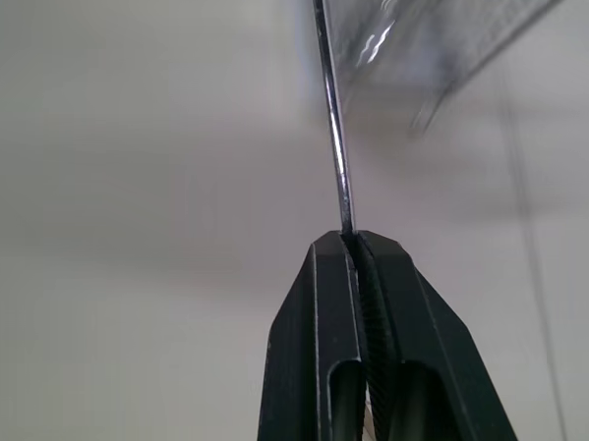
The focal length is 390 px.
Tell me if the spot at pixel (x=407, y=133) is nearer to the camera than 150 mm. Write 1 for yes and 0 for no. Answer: 0
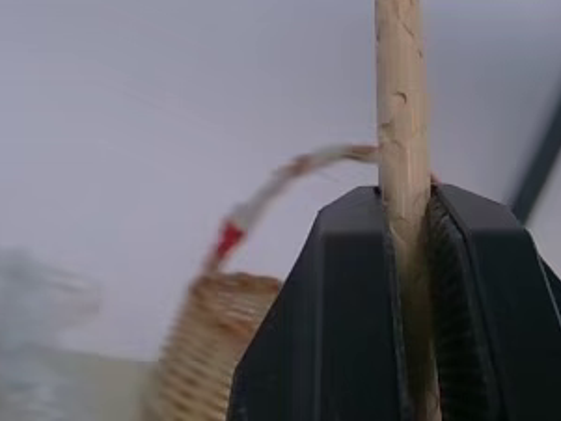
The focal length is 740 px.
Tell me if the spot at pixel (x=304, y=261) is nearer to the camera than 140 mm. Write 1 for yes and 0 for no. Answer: 1
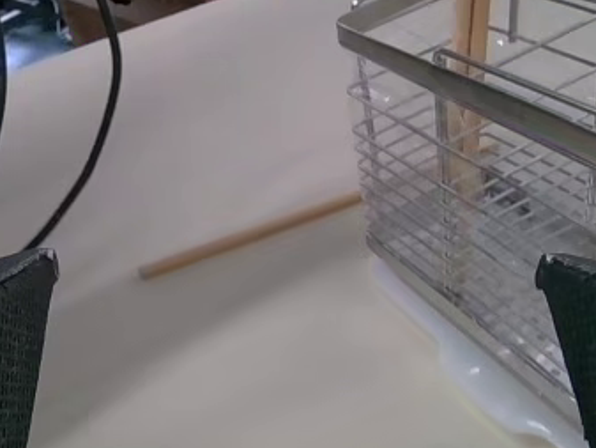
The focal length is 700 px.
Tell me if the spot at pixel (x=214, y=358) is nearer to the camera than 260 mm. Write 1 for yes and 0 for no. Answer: 0
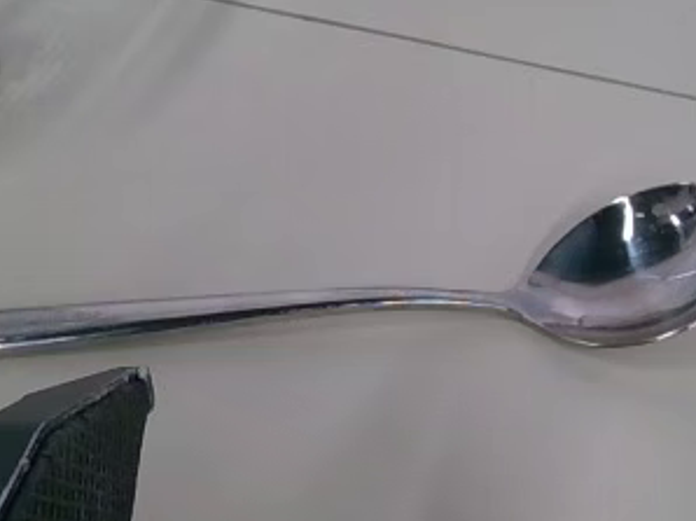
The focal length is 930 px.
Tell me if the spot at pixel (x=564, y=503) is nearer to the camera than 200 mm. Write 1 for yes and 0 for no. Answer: 1
